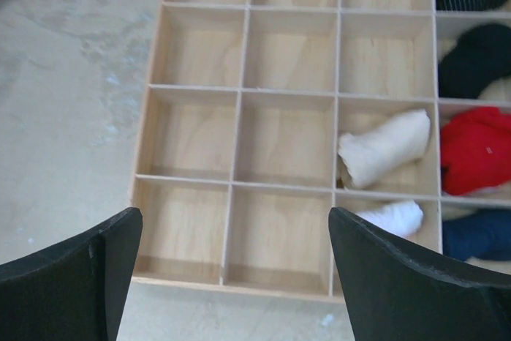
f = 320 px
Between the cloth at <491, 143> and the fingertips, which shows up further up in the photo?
the cloth at <491, 143>
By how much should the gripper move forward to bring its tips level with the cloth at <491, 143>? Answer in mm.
154
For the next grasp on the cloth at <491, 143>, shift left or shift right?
right
